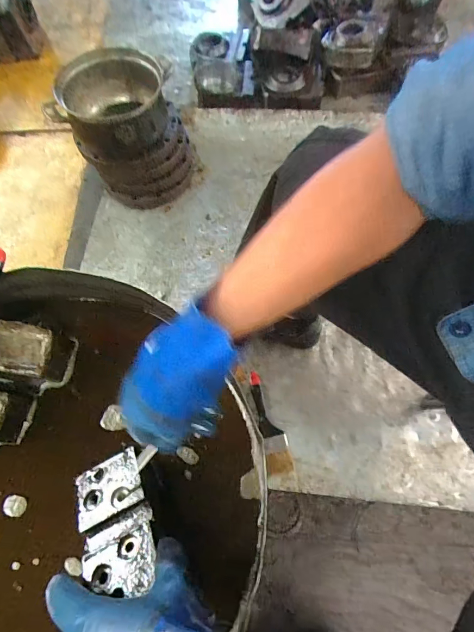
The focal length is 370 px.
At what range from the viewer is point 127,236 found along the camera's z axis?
1040mm

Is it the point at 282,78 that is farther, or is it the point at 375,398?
the point at 282,78

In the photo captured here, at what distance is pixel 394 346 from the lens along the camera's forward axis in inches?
18.63

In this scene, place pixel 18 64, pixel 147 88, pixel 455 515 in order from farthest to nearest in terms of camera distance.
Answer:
pixel 18 64
pixel 147 88
pixel 455 515

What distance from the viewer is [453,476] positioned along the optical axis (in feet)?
2.409

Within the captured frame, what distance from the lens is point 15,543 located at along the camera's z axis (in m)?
0.459

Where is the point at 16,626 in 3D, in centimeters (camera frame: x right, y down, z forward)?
(-25.1, 35.4, 42.5)

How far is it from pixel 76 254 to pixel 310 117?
2.737ft

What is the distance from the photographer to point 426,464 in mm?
747

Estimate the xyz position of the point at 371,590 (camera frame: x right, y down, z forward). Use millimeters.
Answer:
(244, 497, 676)

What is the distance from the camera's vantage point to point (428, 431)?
77.3 centimetres

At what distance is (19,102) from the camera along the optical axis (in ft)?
4.423

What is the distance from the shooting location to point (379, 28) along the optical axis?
4.253 ft

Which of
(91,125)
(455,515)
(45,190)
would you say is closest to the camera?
(455,515)

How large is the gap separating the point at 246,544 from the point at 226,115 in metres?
1.200

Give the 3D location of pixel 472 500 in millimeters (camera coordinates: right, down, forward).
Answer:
(447, 351, 710)

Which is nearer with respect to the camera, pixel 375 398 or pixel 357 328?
pixel 357 328

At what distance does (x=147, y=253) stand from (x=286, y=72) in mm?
869

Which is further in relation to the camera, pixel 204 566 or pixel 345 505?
pixel 345 505

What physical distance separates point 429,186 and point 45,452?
1.871 ft

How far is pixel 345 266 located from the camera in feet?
1.011

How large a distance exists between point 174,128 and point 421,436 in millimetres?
996

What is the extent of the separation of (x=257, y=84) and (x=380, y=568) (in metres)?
1.399
